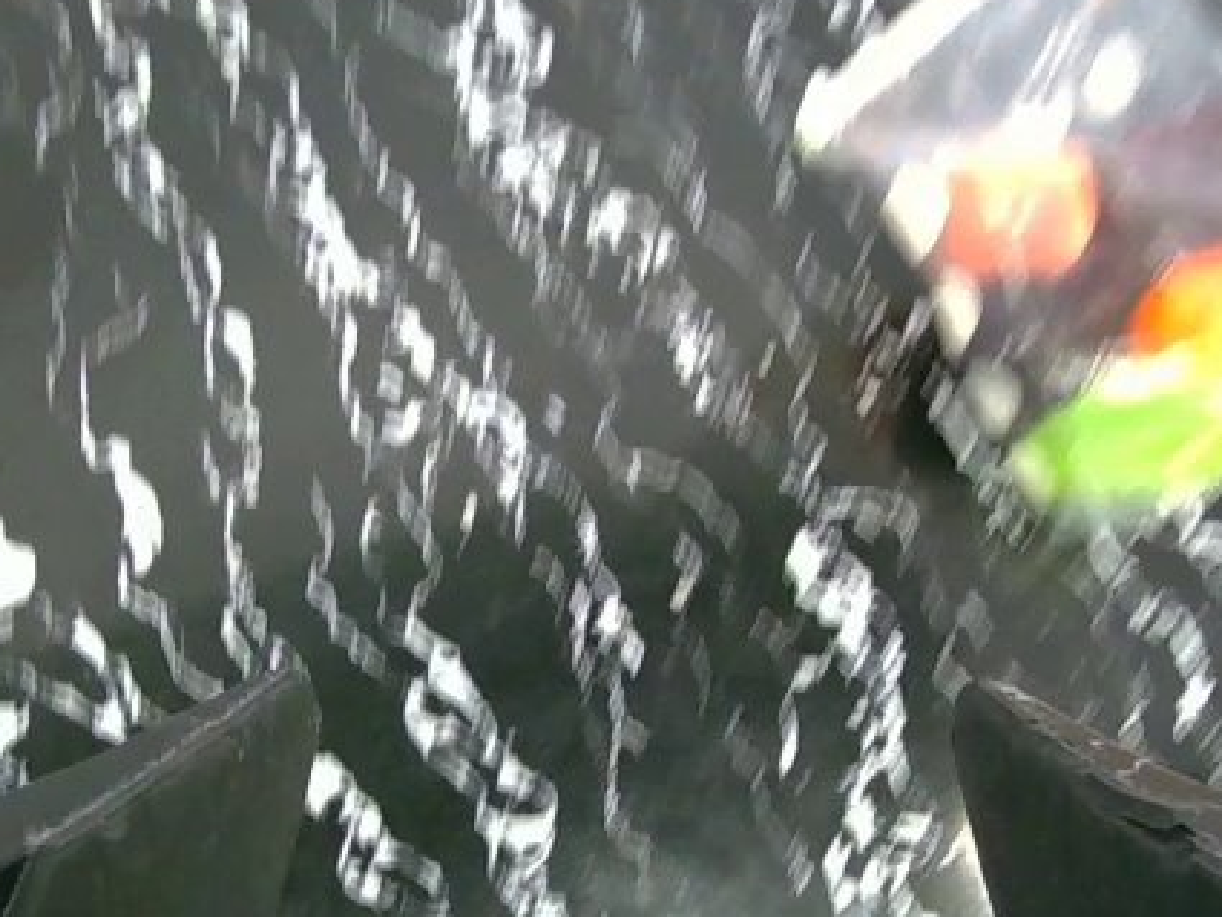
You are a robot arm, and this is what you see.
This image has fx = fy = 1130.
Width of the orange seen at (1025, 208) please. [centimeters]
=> About 5.2 centimeters
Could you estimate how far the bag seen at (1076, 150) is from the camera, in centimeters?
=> About 49.3 centimeters
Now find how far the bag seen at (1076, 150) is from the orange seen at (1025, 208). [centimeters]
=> About 5.0 centimeters
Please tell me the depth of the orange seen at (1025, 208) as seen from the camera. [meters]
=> About 0.471 meters
